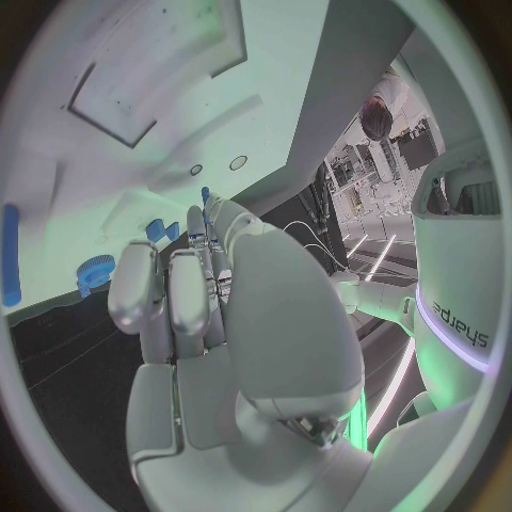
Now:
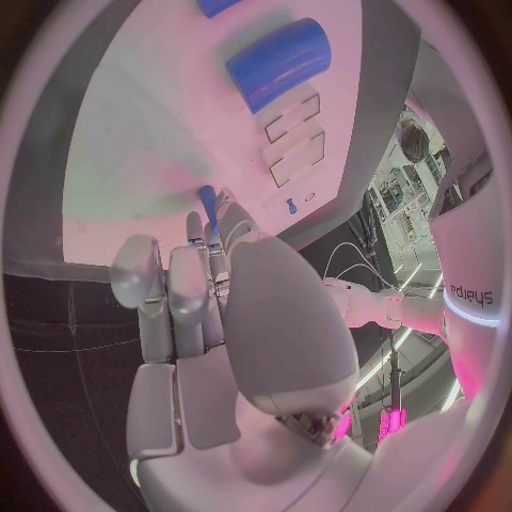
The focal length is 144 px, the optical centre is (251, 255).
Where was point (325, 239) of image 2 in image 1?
[272, 214]
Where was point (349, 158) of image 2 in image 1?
[309, 104]
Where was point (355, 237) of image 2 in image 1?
[306, 211]
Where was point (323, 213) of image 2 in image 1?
[267, 187]
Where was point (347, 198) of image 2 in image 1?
[299, 169]
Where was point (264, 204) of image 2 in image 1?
[147, 184]
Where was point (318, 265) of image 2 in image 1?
hidden
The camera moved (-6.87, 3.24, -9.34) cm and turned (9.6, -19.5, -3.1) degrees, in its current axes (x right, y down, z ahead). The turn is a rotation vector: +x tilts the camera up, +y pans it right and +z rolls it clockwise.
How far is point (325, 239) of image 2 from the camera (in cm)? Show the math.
Match in image 1: (272, 214)
Lens distortion: too large to triangulate
Depth ≈ 70.1 cm
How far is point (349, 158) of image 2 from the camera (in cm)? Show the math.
Match in image 1: (309, 104)
Lens distortion: too large to triangulate
Depth ≈ 19.8 cm
